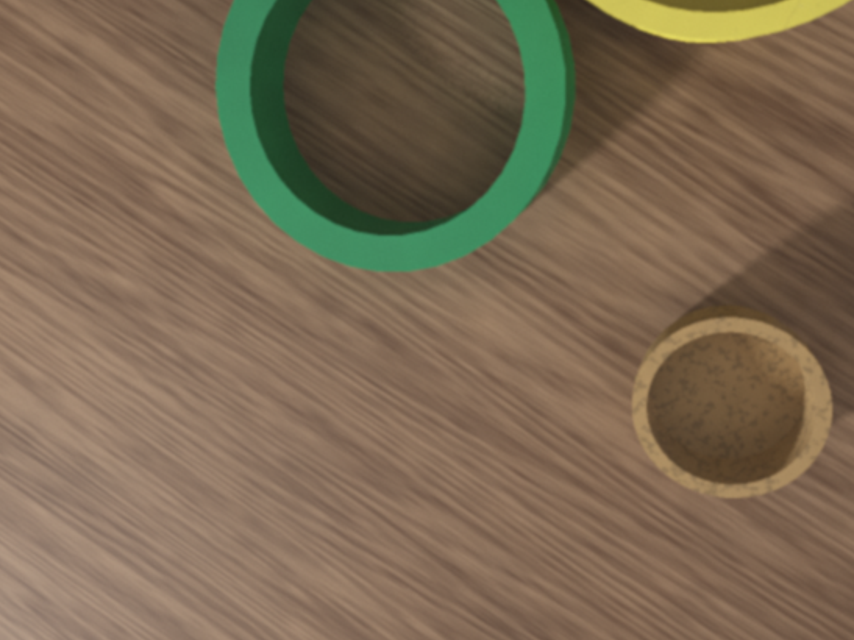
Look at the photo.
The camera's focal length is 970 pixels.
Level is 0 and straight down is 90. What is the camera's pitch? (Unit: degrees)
69 deg
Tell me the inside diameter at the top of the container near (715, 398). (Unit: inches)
1.7 inches
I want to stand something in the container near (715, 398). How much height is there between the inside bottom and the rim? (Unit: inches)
0.6 inches
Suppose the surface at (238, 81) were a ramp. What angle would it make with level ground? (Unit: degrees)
0 deg
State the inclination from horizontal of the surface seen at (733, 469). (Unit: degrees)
86 deg
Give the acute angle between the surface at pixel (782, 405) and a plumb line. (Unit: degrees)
90 deg
